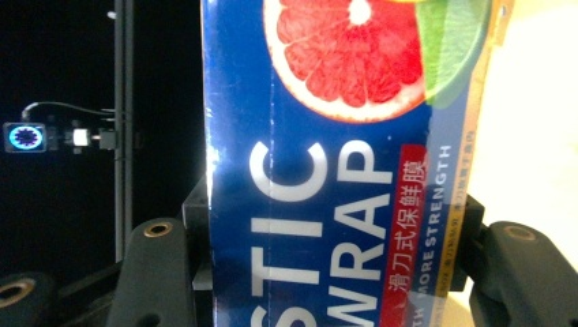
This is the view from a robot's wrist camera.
Question: Would you say the surface at x=94, y=124 sits under 2m away from the camera?
Answer: Yes.

Question: Depth estimate for the box located at x=341, y=169, please.
Answer: 0.067m.

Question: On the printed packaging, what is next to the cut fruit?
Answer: A green leaf

Question: I want to know how far the surface at x=86, y=61 is from the surface at x=295, y=41.
Answer: 0.863m.

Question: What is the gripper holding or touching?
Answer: It is holding a blue box of plastic wrap between its jaws.

Question: Distance from the surface at x=85, y=79 to the box located at x=341, y=169?
Answer: 0.868m.

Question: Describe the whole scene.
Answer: A blue box with white lettering and a picture of a cut citrus fruit fills the middle of the view, between the dark jaws of a gripper. The background on the left is very dark, with a vertical pole and a small device with a glowing blue-white ring. The right side is a bright, pale, overexposed area.

